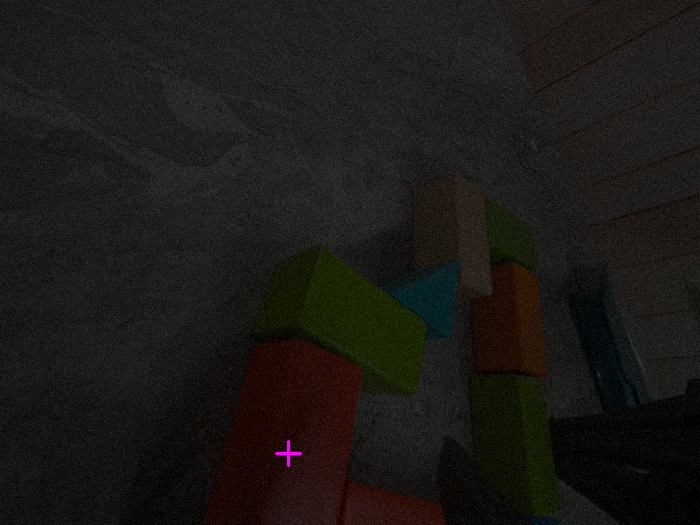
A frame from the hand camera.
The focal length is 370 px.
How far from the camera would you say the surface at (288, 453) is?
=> 3.9 inches
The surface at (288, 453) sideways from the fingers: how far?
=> left by 0.4 inches
